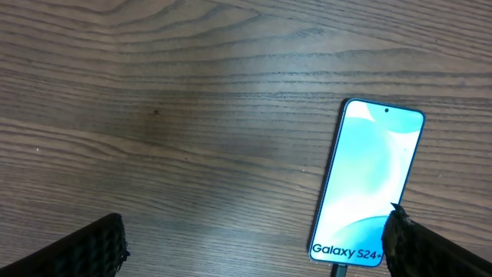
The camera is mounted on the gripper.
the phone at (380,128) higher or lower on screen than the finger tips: higher
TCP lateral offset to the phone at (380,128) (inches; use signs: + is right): +4.6
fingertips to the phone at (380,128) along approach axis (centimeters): 13.0
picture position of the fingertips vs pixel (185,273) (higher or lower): higher
